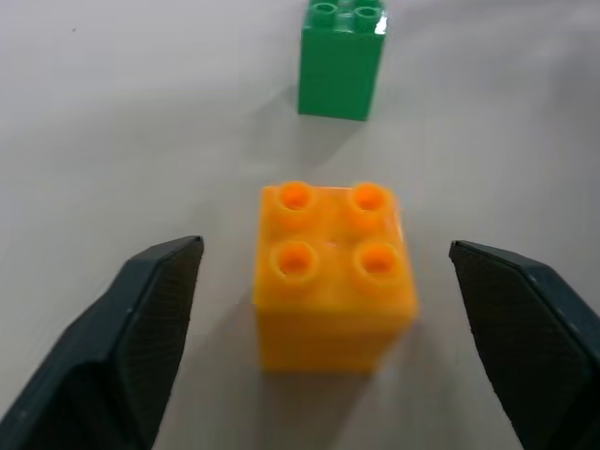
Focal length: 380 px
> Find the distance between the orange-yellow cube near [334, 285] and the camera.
Estimated at 82 mm.
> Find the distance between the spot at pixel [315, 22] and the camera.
Estimated at 150 mm.
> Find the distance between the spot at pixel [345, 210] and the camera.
Estimated at 94 mm.
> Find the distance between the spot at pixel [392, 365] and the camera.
Estimated at 105 mm.
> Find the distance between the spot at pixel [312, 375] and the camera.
Estimated at 105 mm.
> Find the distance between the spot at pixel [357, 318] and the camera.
Estimated at 82 mm.
